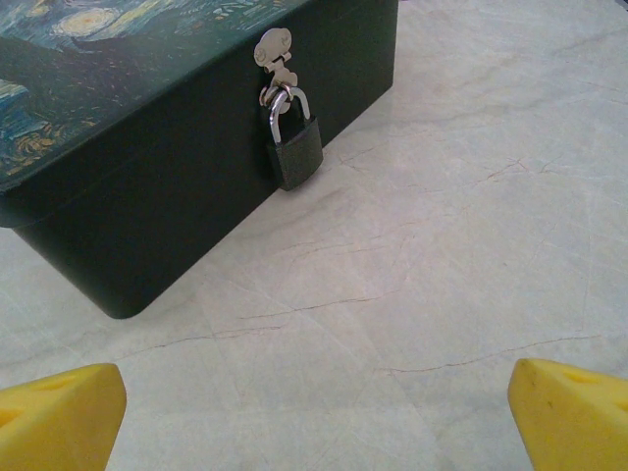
**Question:** Need to know the nearer one: the metal hasp at [275, 54] or the padlock at [292, 147].
**Answer:** The metal hasp

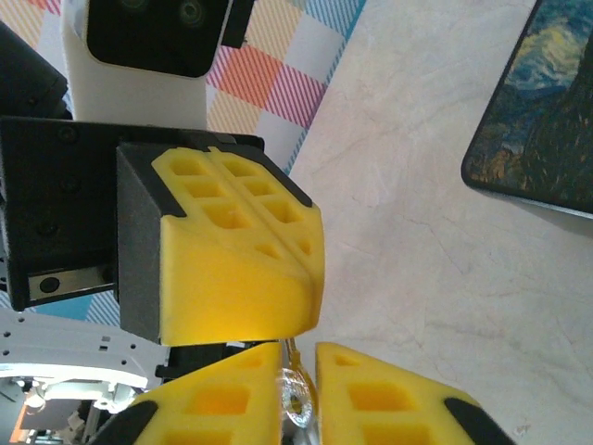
**Question:** Need to know the nearer one: the surface at [475, 62] or the surface at [538, 342].
**Answer:** The surface at [538, 342]

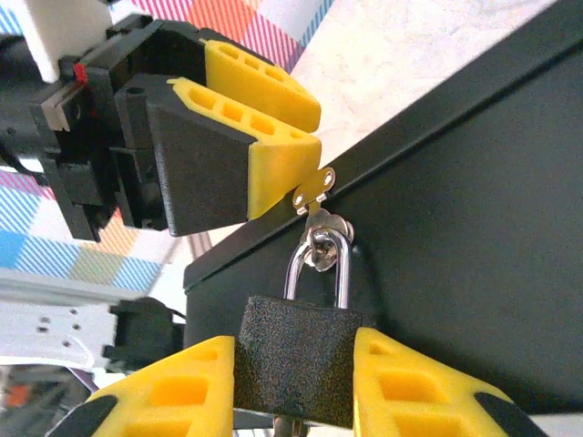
**Question:** Need to know the nearer one: the hasp at [315, 187] or the dark grey padlock at [295, 364].
**Answer:** The dark grey padlock

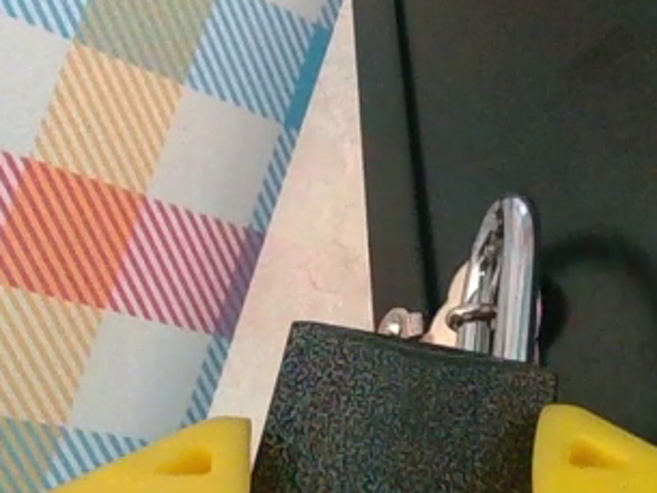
**Question:** Need to know the nearer one: the silvery shackle at [498, 263] or the surface at [388, 67].
**Answer:** The silvery shackle at [498, 263]

